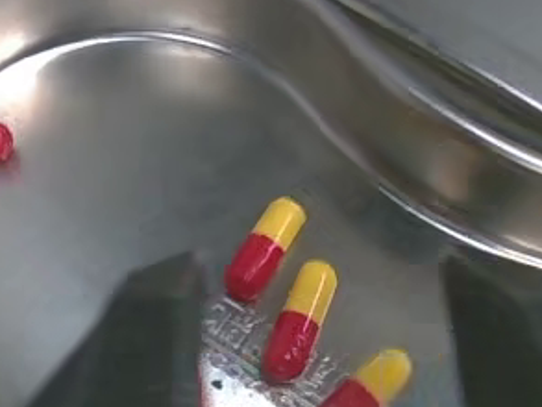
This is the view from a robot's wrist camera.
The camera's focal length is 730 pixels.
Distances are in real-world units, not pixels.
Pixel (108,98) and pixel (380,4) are 57mm apart.
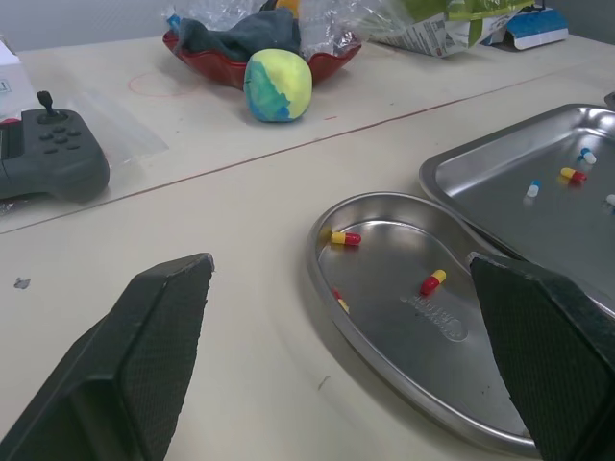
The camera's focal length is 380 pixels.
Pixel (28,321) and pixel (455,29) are 579mm apart.
